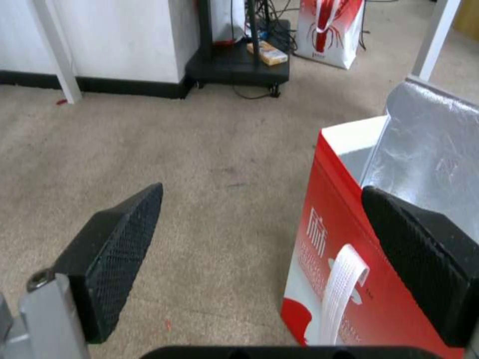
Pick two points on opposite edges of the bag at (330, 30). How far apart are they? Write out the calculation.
Physical size ≈ 29.4 cm
Edge pixels: (298, 26), (359, 35)
Apparent size = √((359 - 298)² + (35 - 26)²) = 62 px
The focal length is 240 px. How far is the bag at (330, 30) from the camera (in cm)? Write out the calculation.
Depth = focal length · physical size / apparent size = 240 · 29.4 / 62 = 113.8 cm
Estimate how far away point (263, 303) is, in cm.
42.8
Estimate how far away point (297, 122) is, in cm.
83.7
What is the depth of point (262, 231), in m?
0.54
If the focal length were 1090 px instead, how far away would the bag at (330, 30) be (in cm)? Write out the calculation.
Depth = focal length · physical size / apparent size = 1090 · 29.4 / 62 = 516.9 cm
